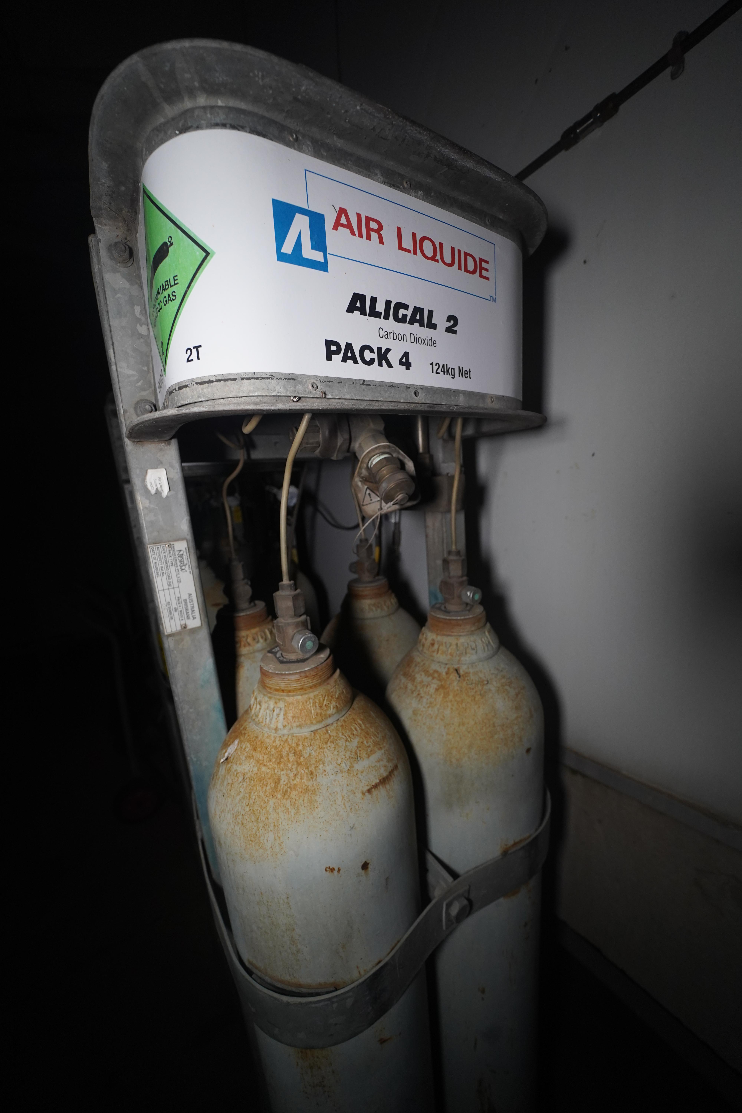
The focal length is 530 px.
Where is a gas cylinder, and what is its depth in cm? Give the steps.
Pixel: (321, 866)
Edge pixels: (280, 585), (361, 1111)
Apparent size = √((361 - 280)² + (1111 - 585)²) = 532 px
Physical size ≈ 63.2 cm
Distance = focal length × physical size / apparent size = 530 × 63.2 / 532 = 63.0 cm
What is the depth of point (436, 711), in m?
0.77
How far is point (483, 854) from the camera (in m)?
0.79
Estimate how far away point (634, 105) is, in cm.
80.4
